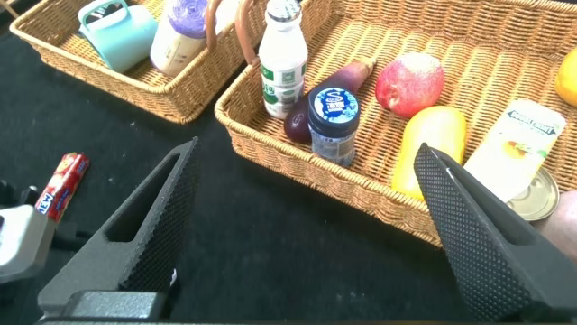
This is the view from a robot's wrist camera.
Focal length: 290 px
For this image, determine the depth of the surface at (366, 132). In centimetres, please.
35.7 cm
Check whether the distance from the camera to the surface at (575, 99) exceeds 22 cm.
yep
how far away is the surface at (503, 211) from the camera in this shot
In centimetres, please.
8.7 cm
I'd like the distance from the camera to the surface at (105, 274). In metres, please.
0.069 m
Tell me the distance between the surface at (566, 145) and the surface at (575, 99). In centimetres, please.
5.1 cm
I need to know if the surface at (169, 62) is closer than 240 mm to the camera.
nope
